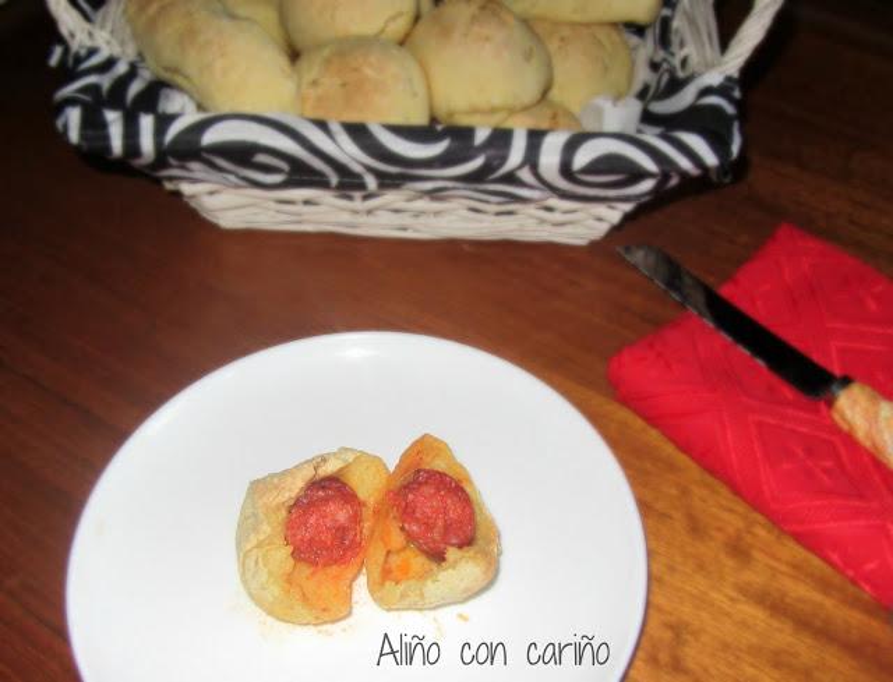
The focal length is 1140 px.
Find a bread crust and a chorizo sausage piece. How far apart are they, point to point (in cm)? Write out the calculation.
Bread crust: pixel (409, 562), depth ≈ 37.7 cm
Chorizo sausage piece: pixel (325, 523), depth ≈ 37.0 cm
Difference across the image ≈ 3.0 cm
Depth difference = 37.7 - 37.0 = 0.7 cm
Distance = sqrt(difference across the image^2 + depth difference^2) = sqrt(3.0^2 + 0.7^2) = 3.1 cm
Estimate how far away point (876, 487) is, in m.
0.42
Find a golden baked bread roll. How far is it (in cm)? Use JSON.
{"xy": [309, 534], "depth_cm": 37.0}
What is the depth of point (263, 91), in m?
0.46
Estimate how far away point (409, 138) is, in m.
0.43
